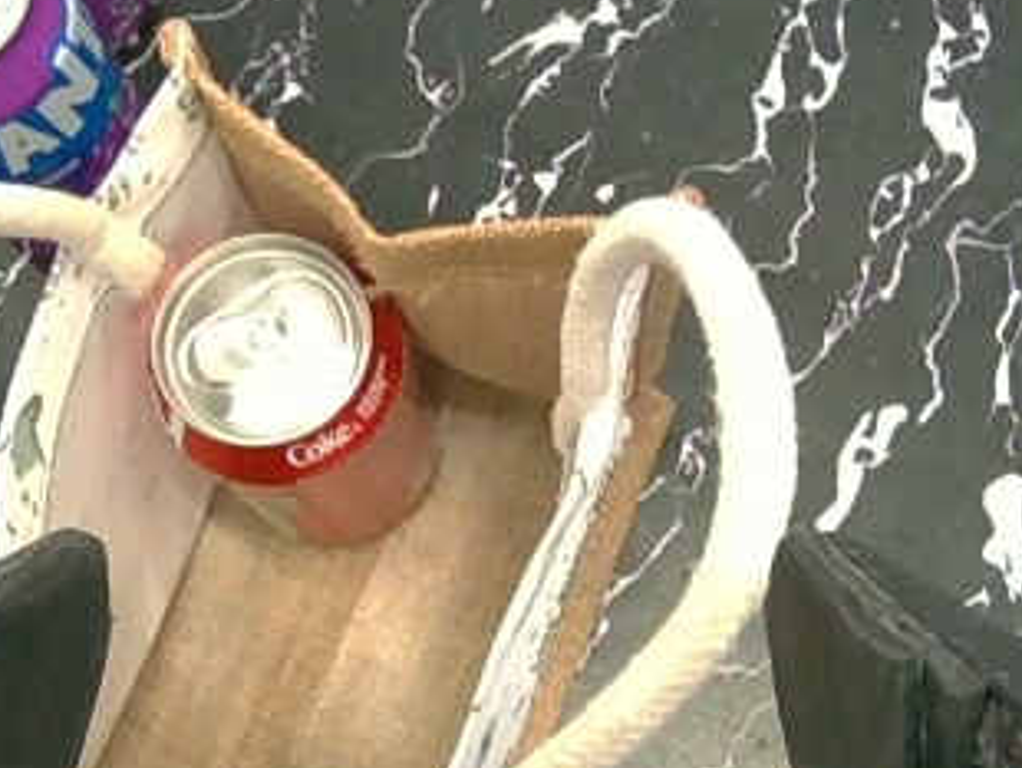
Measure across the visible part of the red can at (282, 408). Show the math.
Actual size ≈ 5.5 cm
Edges: (228, 478), (368, 299)
Apparent size = √((368 − 228)² + (478 − 299)²) = 227 px
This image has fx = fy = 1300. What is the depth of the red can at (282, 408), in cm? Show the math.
Depth = focal length × actual size / apparent size = 1300 × 5.5 / 227 = 31.5 cm
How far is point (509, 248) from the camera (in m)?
0.282
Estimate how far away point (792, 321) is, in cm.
43.2
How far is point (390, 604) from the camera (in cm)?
40.8
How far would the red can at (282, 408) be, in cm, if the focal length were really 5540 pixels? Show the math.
Depth = focal length × actual size / apparent size = 5540 × 5.5 / 227 = 134.2 cm
